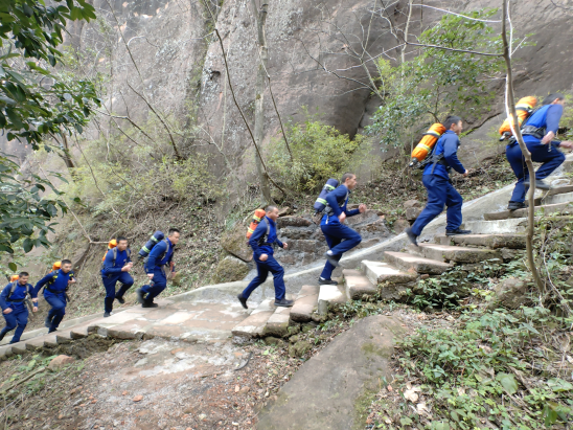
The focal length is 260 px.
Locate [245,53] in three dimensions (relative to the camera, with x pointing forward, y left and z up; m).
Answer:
(11.17, 1.84, 6.84)

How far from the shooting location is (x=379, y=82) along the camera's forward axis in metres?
9.62

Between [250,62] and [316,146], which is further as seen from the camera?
[250,62]

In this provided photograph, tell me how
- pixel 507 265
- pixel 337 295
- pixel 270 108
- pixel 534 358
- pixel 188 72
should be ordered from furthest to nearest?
pixel 188 72, pixel 270 108, pixel 337 295, pixel 507 265, pixel 534 358

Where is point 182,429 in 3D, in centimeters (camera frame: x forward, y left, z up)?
(215, 93, -189)

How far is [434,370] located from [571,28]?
33.8 feet

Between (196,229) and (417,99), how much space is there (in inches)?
298

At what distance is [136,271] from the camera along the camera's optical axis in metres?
8.69

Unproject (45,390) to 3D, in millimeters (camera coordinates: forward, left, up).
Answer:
(3042, 3143, -2286)

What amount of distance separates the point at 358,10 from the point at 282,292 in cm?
1066

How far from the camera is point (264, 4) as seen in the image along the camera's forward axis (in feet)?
24.1

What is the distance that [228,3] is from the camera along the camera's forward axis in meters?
12.2

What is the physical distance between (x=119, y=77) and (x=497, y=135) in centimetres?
1725

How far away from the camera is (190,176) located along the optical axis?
923 cm

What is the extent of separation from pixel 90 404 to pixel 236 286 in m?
3.71

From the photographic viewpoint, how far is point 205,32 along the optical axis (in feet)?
41.2

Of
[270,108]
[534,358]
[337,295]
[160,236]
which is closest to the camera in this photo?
[534,358]

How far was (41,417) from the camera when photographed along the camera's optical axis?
257 cm

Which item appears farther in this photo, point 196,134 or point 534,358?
point 196,134

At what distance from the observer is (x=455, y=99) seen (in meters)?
6.53

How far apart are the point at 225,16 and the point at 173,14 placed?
4127mm

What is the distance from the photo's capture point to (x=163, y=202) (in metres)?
10.3

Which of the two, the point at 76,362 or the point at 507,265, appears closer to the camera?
the point at 507,265
